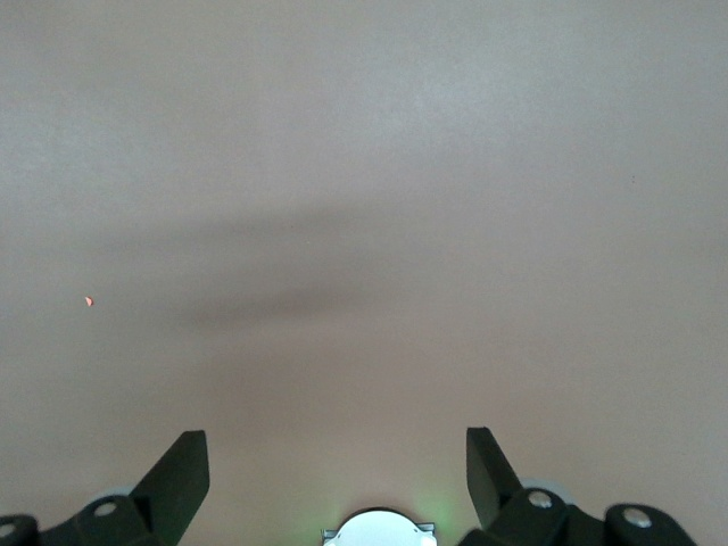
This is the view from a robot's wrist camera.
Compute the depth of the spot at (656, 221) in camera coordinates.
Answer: 0.574 m or so.
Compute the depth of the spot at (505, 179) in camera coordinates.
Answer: 0.562 m or so.
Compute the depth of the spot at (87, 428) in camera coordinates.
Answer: 0.693 m or so.
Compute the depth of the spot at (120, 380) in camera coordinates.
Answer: 0.665 m or so.
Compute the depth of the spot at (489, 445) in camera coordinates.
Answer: 0.132 m or so.
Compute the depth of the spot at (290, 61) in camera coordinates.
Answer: 0.525 m or so.
